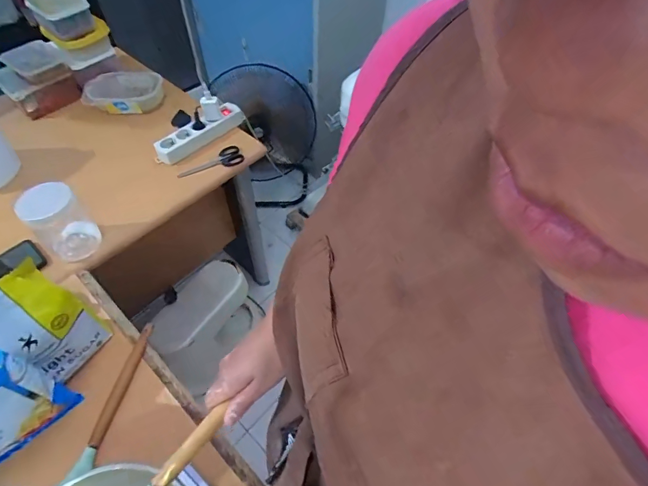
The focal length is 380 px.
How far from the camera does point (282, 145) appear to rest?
1.735 m

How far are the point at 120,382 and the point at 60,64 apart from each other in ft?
2.733

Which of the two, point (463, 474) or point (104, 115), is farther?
point (104, 115)

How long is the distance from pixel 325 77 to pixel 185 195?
1.077 metres

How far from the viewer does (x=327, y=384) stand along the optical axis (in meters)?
0.234

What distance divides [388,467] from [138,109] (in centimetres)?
105.6

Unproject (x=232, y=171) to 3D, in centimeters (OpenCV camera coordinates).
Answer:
(-21.7, -17.0, 89.2)

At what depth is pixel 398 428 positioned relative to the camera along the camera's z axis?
0.678 ft

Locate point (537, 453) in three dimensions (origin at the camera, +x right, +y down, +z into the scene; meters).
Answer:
(0.087, 0.086, 0.164)

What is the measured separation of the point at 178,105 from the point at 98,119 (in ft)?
0.704

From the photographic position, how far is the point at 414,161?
0.212 metres

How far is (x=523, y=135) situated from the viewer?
178 millimetres

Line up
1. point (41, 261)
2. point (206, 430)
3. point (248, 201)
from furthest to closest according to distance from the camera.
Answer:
point (248, 201) > point (41, 261) > point (206, 430)

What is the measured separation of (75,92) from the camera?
1.029 m

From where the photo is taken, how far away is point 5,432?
1.465 ft

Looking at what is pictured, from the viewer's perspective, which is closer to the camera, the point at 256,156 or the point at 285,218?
the point at 256,156

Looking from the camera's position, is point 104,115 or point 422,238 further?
point 104,115

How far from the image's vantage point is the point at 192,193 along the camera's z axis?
854 millimetres

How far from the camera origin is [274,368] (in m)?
0.421

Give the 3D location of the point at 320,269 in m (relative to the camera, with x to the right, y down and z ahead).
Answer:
(-0.003, 0.017, 0.252)

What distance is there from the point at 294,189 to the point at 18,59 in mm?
1104

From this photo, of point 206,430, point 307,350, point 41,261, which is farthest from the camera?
point 41,261

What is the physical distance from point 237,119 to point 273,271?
31.00 inches
